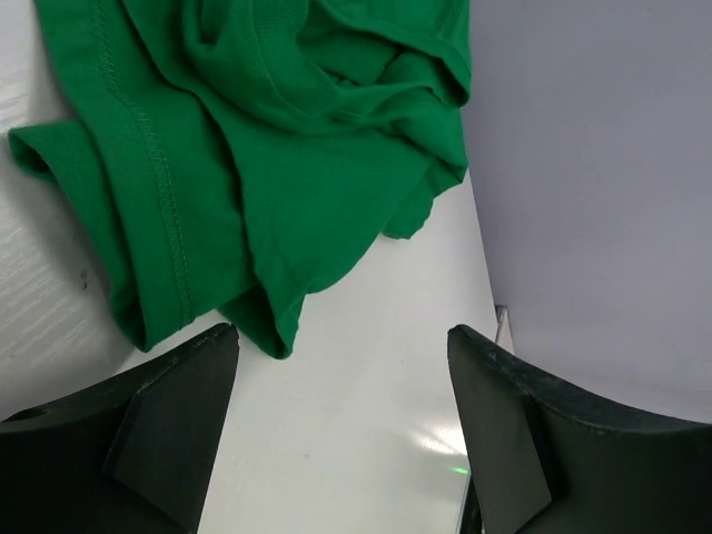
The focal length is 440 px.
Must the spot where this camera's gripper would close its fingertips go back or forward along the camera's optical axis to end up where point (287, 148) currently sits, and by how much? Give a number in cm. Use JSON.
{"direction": "forward", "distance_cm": 2.8}

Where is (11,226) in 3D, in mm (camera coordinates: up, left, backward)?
(12, 90, -111)

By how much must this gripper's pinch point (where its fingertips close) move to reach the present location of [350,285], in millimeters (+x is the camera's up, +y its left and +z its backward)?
(9, -1, -124)

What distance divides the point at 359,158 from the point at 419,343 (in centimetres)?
20.7

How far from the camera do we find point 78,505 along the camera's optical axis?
0.223 ft

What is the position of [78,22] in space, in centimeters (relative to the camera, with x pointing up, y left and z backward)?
(7.2, 8.1, -12.4)

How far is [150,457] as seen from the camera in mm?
88

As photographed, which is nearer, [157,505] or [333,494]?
[157,505]

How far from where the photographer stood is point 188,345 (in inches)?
4.44

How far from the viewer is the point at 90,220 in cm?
11.8

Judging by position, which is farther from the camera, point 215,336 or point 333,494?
point 333,494

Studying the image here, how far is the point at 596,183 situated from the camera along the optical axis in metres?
0.58

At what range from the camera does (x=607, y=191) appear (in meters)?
0.58

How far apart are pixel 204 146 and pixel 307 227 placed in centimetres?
5.9

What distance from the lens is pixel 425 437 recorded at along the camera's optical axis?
0.41m

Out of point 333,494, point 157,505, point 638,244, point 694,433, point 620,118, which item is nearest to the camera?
point 694,433

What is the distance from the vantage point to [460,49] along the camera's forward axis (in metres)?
0.29

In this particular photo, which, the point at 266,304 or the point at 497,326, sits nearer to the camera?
the point at 266,304

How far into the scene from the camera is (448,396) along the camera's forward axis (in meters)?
0.48

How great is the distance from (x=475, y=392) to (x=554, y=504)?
0.04m

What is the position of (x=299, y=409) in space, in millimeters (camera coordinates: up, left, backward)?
(-71, 31, -226)

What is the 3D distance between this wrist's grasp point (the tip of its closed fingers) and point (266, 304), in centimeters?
5.8

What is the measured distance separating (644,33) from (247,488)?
56.4 cm

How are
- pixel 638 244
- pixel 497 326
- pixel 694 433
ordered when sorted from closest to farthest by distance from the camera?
pixel 694 433 → pixel 638 244 → pixel 497 326

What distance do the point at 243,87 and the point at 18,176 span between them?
0.07 meters

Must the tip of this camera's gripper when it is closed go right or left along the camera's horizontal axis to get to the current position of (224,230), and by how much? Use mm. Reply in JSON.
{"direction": "left", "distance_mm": 42}

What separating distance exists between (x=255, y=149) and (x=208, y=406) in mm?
92
